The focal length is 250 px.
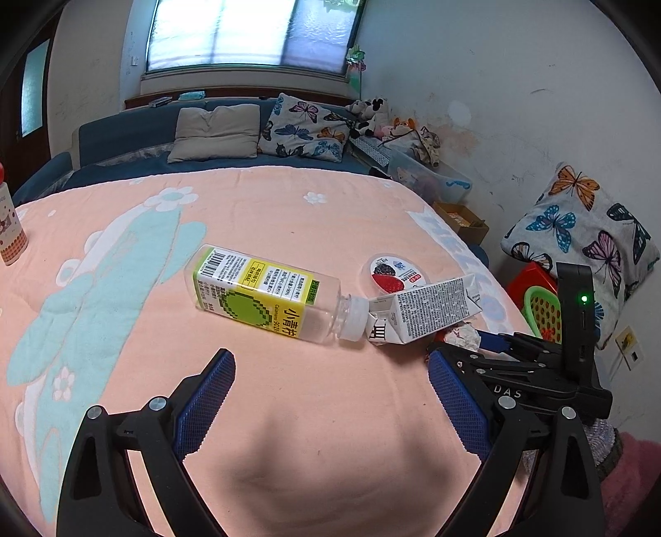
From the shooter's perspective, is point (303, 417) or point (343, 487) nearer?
point (343, 487)

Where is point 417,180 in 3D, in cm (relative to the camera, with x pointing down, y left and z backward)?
(-50.0, -43.2, -113.8)

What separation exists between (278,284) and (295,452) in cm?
13.2

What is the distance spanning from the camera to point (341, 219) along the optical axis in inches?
15.84

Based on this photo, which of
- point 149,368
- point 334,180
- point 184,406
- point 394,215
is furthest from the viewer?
point 334,180

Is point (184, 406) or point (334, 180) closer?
point (184, 406)

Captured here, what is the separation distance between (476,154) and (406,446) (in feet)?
4.581

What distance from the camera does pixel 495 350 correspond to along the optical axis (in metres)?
0.221

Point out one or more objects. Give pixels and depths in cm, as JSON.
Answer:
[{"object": "yellow-green label", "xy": [265, 298], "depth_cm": 19.4}, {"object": "round yogurt cup", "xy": [393, 273], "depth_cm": 30.0}]

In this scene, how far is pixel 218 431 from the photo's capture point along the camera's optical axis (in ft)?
0.506

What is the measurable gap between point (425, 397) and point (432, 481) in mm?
82

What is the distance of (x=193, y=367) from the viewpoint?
0.186m

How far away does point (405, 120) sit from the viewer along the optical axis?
1.467 meters

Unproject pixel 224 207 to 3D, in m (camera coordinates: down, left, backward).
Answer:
(-0.116, 0.165, -0.364)

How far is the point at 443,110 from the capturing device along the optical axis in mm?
1172

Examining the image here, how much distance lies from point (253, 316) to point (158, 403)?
0.149 m

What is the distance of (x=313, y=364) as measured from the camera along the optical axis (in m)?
0.215

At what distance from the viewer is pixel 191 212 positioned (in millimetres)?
342
